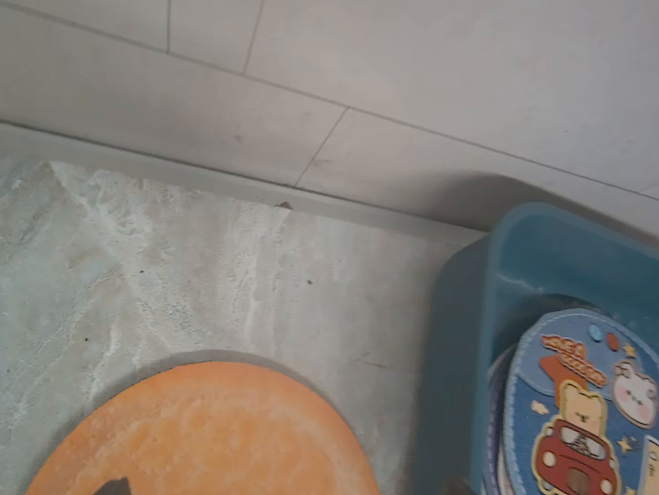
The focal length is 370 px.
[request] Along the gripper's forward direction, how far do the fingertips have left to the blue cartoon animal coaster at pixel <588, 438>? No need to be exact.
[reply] About 126 millimetres.
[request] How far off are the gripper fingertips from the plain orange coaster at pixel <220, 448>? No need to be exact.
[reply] About 130 millimetres.
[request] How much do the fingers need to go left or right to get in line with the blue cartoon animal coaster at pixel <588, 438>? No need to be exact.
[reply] 215 millimetres right.
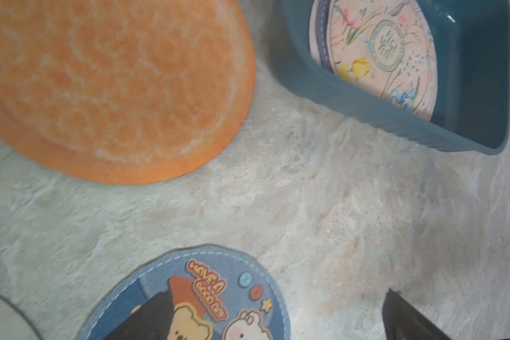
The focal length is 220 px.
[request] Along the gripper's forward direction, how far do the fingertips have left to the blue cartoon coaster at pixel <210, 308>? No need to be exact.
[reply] About 61 millimetres.
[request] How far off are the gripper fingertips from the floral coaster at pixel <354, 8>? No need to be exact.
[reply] About 305 millimetres.
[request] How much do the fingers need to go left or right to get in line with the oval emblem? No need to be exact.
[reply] 134 millimetres right.
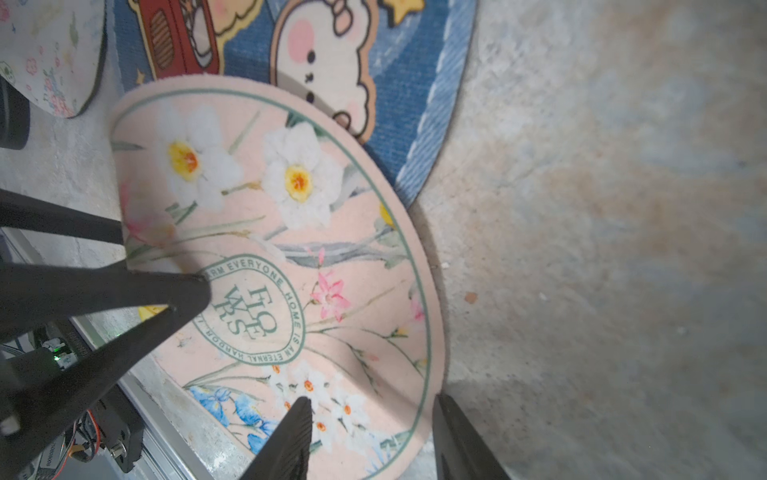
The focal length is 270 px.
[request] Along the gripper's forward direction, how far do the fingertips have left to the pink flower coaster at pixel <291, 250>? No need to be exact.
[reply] About 31 millimetres.
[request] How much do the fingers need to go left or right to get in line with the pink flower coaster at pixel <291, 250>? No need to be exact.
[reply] 33 millimetres left.
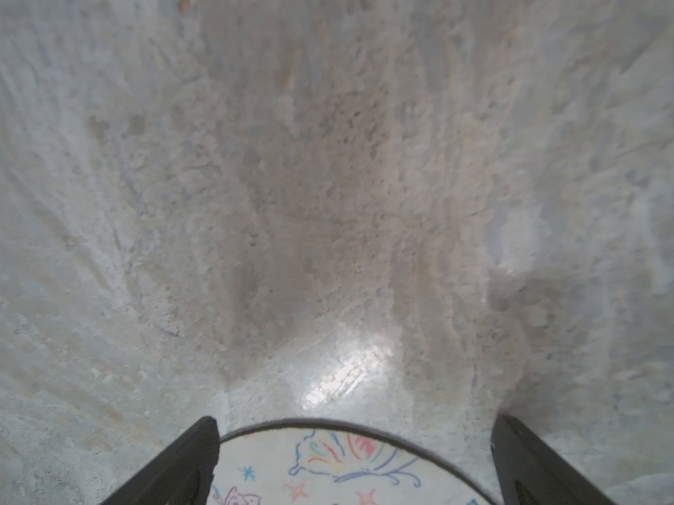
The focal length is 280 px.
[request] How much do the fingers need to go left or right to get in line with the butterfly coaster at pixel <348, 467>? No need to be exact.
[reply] 4 millimetres left.
